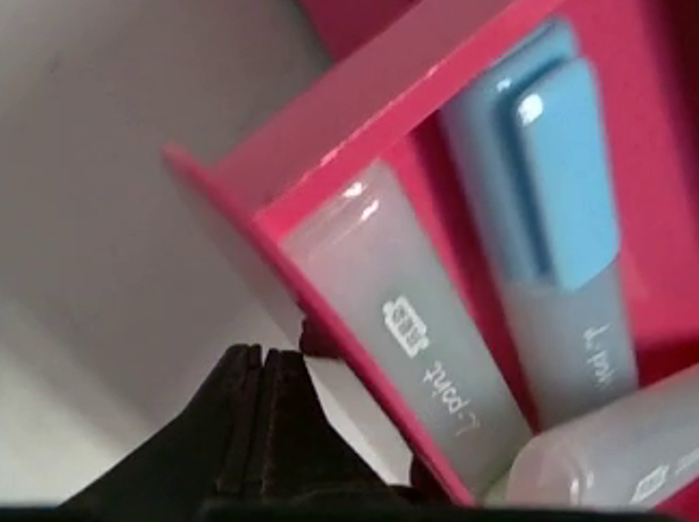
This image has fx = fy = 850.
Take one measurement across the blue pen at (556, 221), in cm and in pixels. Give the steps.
Real span ≈ 2.2 cm
Endpoints: (487, 245), (611, 204)
Span in the image = √((611 - 487)² + (245 - 204)²) = 131 px
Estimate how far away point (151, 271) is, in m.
0.26
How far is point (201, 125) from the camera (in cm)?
25.4
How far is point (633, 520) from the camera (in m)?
0.03
